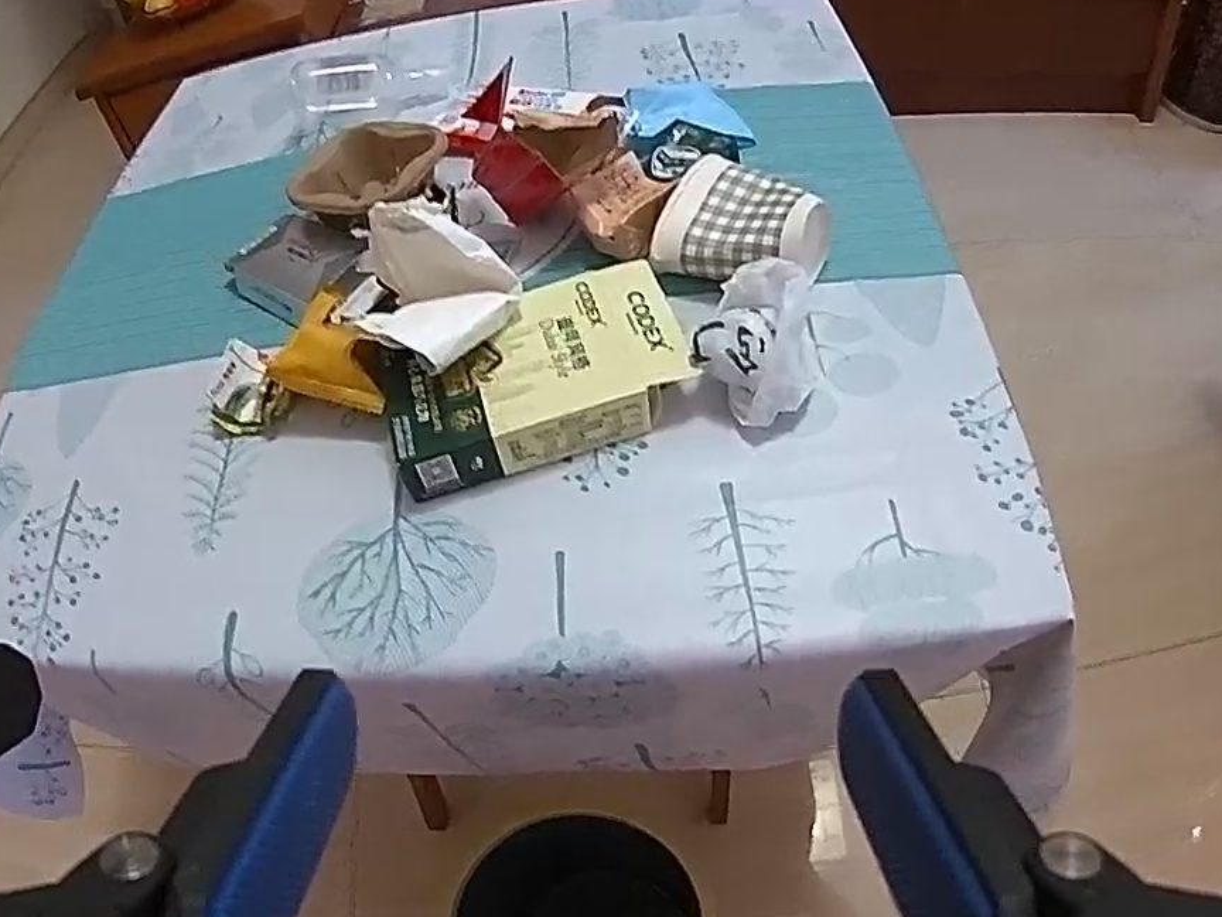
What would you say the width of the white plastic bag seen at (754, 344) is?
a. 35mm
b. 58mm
b
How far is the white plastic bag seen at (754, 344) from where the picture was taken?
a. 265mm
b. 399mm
b
